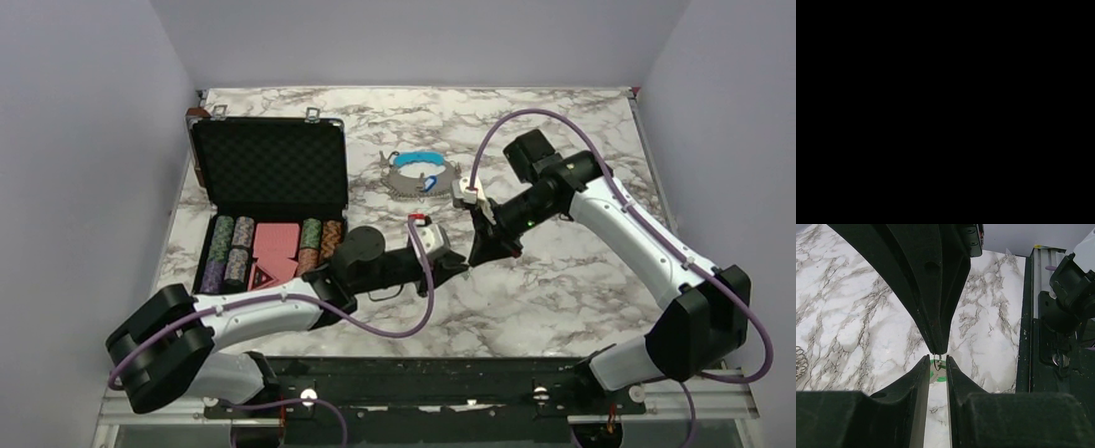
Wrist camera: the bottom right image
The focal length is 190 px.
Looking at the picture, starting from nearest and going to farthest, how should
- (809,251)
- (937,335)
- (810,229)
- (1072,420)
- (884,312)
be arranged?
(1072,420) < (937,335) < (884,312) < (809,251) < (810,229)

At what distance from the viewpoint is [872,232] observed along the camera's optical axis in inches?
3.16

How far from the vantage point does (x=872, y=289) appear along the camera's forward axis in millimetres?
452

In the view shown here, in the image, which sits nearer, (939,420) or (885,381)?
(939,420)

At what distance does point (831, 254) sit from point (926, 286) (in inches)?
22.27

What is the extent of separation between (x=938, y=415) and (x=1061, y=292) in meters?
0.285

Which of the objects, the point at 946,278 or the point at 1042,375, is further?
the point at 1042,375

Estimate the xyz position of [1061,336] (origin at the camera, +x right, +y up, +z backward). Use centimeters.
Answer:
(23.4, 0.0, -37.3)

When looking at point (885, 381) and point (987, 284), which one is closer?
point (885, 381)

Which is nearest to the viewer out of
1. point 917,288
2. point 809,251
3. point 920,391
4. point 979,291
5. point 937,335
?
point 920,391

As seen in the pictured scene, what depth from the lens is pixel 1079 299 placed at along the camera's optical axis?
28.3 cm

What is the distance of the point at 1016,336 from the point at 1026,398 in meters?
0.373

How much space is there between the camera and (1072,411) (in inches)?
1.24

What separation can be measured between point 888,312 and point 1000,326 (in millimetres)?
243

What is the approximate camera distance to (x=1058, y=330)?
14.58 inches

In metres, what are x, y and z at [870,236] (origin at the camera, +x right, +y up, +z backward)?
(-0.034, 0.044, -0.083)

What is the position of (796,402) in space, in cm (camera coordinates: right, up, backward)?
(-2.6, -1.2, -3.3)

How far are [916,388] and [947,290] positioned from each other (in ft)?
0.249

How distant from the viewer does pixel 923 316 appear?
0.128 m

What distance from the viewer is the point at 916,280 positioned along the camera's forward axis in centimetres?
11.1

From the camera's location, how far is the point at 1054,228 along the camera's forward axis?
520 mm

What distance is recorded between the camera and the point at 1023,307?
1.414ft

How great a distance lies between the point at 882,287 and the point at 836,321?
0.427 ft
